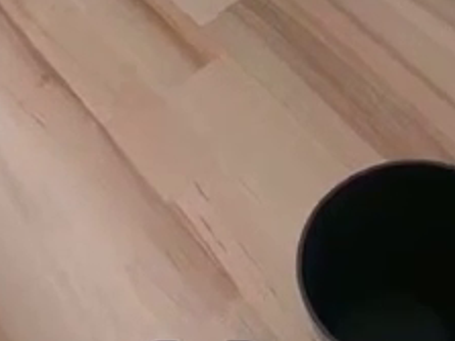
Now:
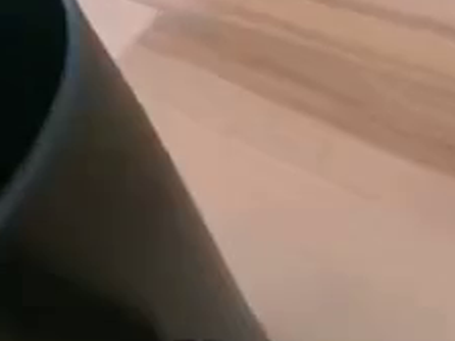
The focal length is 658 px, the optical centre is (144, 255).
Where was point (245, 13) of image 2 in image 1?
[306, 16]
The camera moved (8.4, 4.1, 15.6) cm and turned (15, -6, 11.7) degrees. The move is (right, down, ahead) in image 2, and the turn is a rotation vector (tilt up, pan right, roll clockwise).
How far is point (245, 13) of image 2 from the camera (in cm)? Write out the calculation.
Match in image 1: (306, 16)
Lens distortion: small
With the camera's turn undone = (306, 16) rotated by (-15, 6, -11.7) degrees = (335, 160)
Shift in y = 160 - 13 = 147 px
Pixels from centre = 160 - 255 = -95 px
Depth = (focal length * move down - pixels from centre * move ahead) / shift = (658 * 4.1 - (-95) * 15.6) / 147 = (2697.8 - (-1482)) / 147 = 4179.8 / 147 = 28.4 cm
